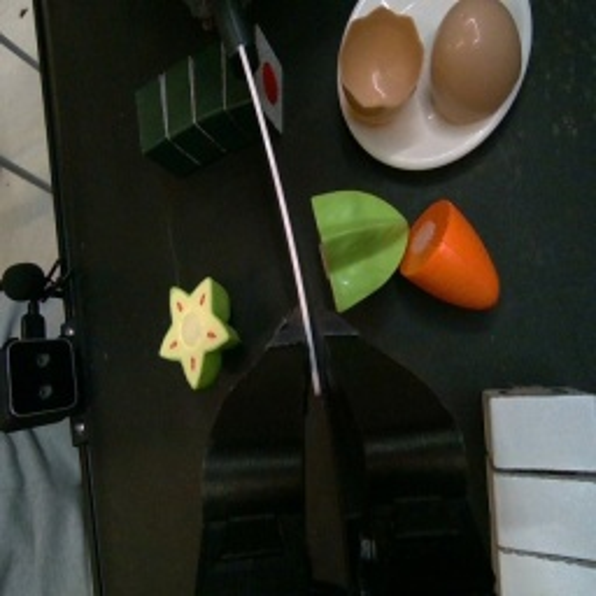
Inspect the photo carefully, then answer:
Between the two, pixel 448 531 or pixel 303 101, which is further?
pixel 303 101

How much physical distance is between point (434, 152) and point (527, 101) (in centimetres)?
5.4

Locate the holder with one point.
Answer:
(201, 108)

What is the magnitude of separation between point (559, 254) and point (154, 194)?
27.9 centimetres

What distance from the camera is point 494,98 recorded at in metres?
0.185

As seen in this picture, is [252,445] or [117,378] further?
[117,378]

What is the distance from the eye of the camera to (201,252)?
0.273m

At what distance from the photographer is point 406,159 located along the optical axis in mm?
214

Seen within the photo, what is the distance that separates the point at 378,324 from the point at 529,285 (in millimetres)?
81

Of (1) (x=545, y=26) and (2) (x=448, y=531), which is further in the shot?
(1) (x=545, y=26)

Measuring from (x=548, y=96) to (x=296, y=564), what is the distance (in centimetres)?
22.3

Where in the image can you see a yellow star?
(196, 331)

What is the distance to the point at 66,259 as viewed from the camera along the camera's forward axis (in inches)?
12.72

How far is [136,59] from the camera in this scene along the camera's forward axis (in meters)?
0.322

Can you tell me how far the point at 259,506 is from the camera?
0.232ft

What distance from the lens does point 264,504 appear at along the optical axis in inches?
2.78

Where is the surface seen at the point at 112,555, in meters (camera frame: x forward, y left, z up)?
(0.274, 0.142, -0.147)

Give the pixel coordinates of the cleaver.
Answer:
[287, 222]

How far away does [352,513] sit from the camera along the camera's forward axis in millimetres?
105

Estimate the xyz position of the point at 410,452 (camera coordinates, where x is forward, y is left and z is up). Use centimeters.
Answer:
(7.3, -2.2, -2.4)
